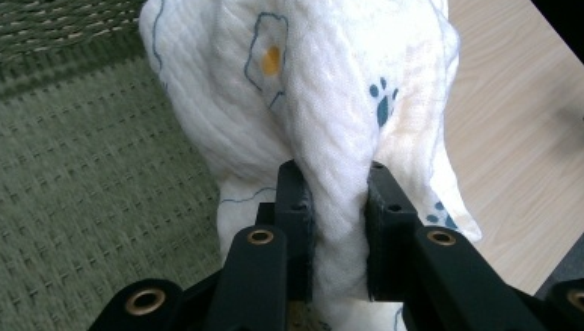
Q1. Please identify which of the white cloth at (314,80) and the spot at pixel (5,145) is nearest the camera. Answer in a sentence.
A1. Measured from the camera, the closer of the white cloth at (314,80) and the spot at pixel (5,145) is the white cloth at (314,80).

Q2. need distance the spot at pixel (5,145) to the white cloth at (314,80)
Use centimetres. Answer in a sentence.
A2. The vector from the spot at pixel (5,145) to the white cloth at (314,80) has a length of 30.3cm.

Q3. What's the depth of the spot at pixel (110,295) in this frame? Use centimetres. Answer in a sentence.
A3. From the look of it, the spot at pixel (110,295) is 25.8cm from the camera.

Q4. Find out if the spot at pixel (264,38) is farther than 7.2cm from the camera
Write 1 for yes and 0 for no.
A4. 1

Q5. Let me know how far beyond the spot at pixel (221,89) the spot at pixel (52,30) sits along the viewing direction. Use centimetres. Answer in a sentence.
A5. The additional distance from the camera to the spot at pixel (52,30), beyond the spot at pixel (221,89), is 17.2cm.

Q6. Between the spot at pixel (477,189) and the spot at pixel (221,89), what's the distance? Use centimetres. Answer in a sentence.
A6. The direct distance between the spot at pixel (477,189) and the spot at pixel (221,89) works out to 36.6cm.

